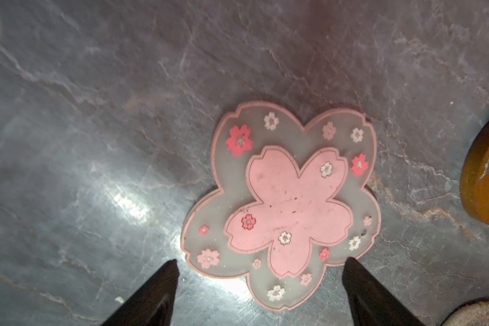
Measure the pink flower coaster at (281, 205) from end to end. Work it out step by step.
Actual size ≈ 14.3 cm
Endpoints: (257, 300), (318, 115)
Size in pixels = sqrt((318 - 257)^2 + (300 - 115)^2) = 195 px
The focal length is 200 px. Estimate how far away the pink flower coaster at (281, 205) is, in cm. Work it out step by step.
Depth = focal length * actual size / size in pixels = 200 * 14.3 / 195 = 14.7 cm
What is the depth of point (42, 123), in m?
0.102
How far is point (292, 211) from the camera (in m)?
0.147
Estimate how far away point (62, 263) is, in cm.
12.0
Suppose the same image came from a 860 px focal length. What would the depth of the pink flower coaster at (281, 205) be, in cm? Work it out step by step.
Depth = focal length * actual size / size in pixels = 860 * 14.3 / 195 = 63.1 cm
